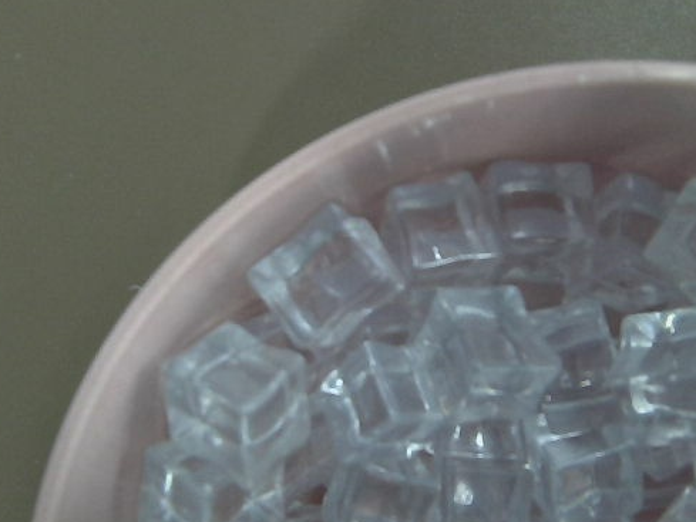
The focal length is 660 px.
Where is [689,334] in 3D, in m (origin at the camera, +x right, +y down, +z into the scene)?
(0.080, 0.017, 0.152)

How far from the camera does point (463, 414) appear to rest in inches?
6.12

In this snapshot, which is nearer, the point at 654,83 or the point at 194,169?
the point at 654,83

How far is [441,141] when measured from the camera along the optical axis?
0.17m

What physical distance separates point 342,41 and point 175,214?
0.251 feet

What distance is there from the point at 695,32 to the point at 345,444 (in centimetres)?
15.8

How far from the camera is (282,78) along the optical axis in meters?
0.21

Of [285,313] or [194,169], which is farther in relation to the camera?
[194,169]

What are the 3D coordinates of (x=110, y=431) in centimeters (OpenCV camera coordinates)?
(-6.0, 4.3, 16.9)

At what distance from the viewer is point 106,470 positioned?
168mm

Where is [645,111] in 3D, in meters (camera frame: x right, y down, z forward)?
(0.079, -0.040, 0.173)

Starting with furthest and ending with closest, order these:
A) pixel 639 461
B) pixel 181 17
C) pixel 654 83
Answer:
pixel 181 17 → pixel 654 83 → pixel 639 461

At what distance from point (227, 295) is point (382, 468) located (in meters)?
0.06

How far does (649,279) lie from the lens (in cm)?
15.7

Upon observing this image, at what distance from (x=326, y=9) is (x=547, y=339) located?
0.403 ft

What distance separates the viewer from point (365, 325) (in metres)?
0.16

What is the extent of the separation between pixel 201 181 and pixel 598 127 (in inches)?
4.77

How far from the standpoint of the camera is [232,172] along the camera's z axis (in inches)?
8.34

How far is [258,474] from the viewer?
15.9 centimetres

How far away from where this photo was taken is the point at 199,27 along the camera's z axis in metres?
0.21

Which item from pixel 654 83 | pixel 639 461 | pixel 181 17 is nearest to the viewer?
pixel 639 461

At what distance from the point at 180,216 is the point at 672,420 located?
0.502 feet

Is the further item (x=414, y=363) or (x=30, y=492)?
(x=30, y=492)
